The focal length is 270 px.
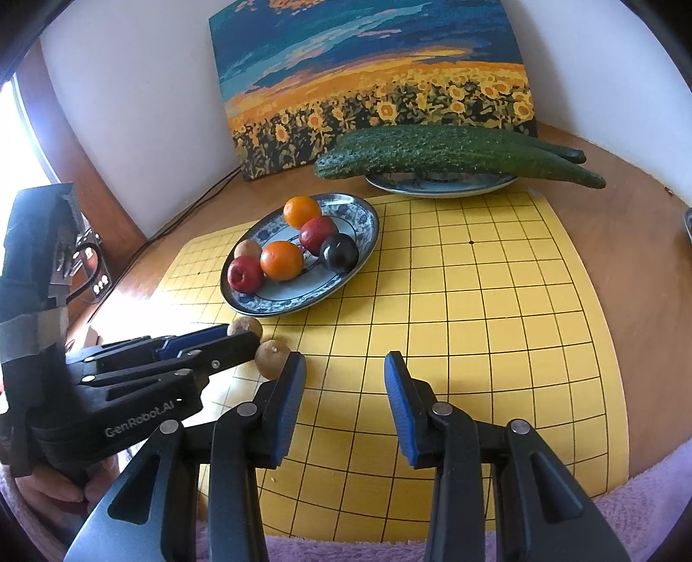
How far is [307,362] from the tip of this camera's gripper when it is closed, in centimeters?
4.3

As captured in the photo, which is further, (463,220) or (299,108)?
(299,108)

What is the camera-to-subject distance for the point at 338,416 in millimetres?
134

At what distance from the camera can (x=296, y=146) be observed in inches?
14.85

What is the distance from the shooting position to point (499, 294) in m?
0.150

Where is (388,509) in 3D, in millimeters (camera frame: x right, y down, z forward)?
(20, 105, 94)

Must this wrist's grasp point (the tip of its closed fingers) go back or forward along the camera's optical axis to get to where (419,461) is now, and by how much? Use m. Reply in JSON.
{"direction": "back", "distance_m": 0.066}

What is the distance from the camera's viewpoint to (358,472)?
0.111 m

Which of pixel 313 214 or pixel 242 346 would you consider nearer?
pixel 242 346

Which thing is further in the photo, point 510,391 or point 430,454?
point 510,391

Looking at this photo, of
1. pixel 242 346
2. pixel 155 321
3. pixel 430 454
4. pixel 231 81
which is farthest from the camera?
pixel 231 81

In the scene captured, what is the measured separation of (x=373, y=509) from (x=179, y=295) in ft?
0.943

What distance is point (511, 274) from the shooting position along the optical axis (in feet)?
0.508

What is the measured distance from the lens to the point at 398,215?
229mm

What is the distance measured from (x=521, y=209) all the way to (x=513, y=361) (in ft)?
0.463

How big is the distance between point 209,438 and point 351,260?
0.455 ft

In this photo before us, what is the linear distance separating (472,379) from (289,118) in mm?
424

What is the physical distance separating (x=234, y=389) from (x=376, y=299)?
117 millimetres

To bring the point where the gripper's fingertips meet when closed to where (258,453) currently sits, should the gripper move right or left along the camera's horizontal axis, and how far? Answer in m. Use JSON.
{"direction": "left", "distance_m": 0.026}

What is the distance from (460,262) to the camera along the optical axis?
6.89 inches

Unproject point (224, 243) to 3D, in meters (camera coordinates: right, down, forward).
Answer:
(-0.151, -0.058, 0.301)

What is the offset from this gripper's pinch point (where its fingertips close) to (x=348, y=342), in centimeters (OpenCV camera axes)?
(0.0, -0.4, 3.4)

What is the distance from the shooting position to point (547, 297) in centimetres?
13.5

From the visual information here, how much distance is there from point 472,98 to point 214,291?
0.403 metres

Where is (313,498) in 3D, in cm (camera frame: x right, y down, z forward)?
(-1.8, 10.8, 10.6)

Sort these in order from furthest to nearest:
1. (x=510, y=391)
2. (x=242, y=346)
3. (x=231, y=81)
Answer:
1. (x=231, y=81)
2. (x=242, y=346)
3. (x=510, y=391)

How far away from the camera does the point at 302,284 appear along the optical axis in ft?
0.668
